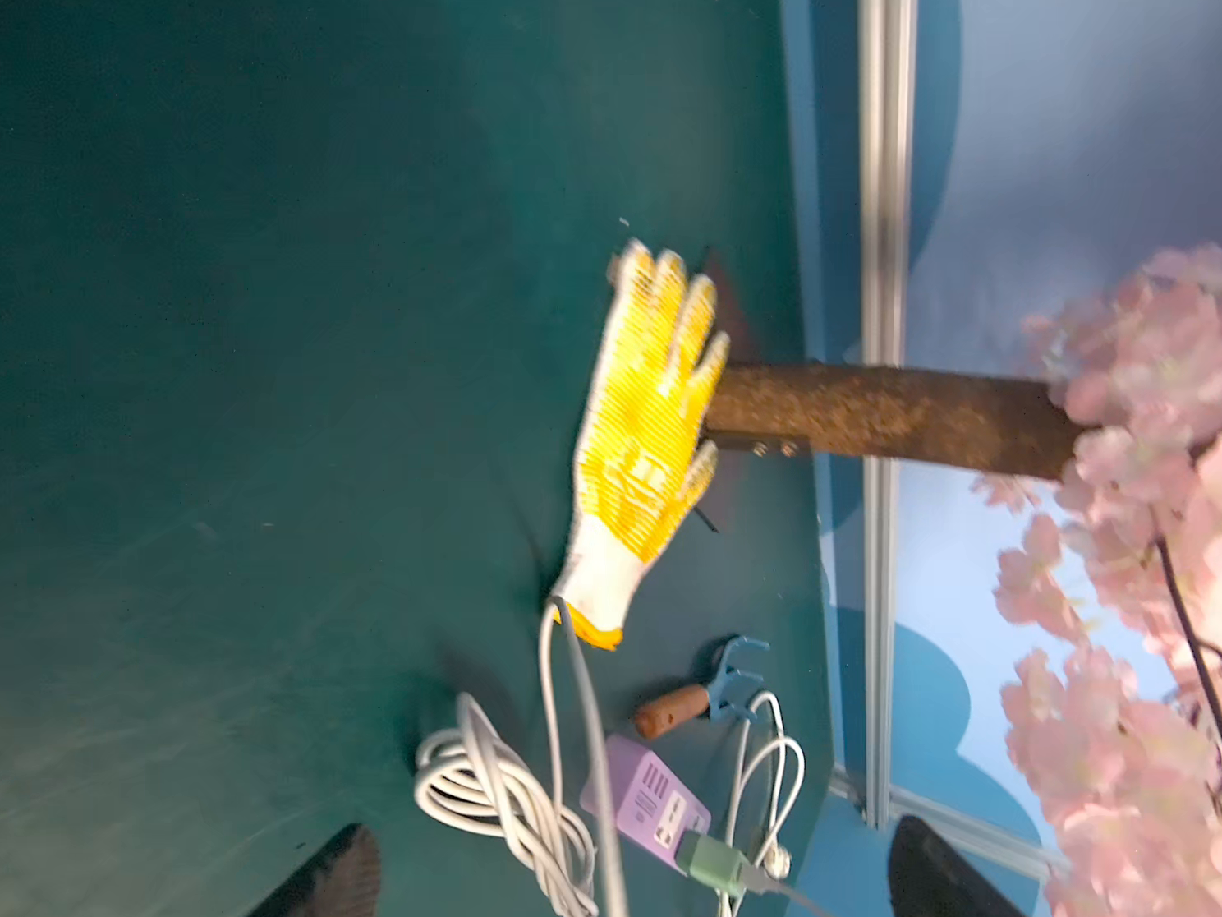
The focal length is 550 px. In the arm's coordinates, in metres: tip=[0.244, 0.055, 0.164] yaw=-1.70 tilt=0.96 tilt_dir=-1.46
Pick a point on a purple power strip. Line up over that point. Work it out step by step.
Purple power strip: pixel (658, 808)
Going straight down, the gripper lands at: (257, 604)
Error right in the picture ≈ 0.195 m
Error up in the picture ≈ -0.203 m
Picture right, in the arm's axes = (cos(yaw), sin(yaw)) = (cos(-1.70), sin(-1.70)) = (-0.129, -0.992)
Picture up, in the arm's axes = (-sin(yaw), cos(yaw)) = (0.992, -0.129)
Move = error right * picture right + error up * picture up = 0.195 * (-0.129, -0.992) + (-0.203) * (0.992, -0.129) = (-0.227, -0.167) m
Target = tip + move = (0.244, 0.055) + (-0.227, -0.167) = (0.017, -0.112) m
Length of the move = sqrt((-0.227)^2 + (-0.167)^2) = 0.282 m
Already lined up (within 0.02 m)? 0.282 >= 0.02, so no
